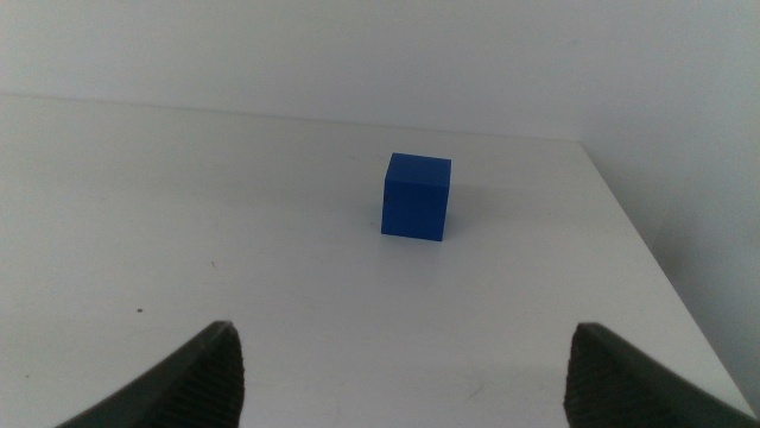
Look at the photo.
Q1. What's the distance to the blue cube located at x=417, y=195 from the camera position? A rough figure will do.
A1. 42 centimeters

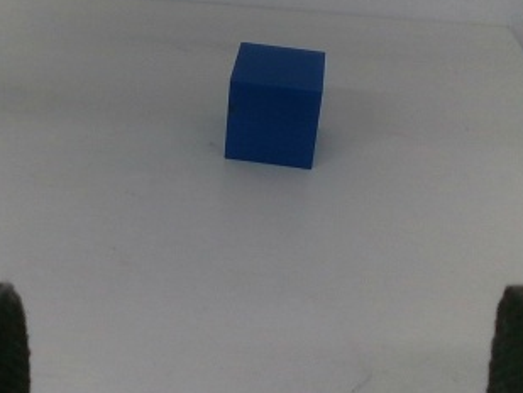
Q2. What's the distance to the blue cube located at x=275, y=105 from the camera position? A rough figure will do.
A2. 42 centimeters

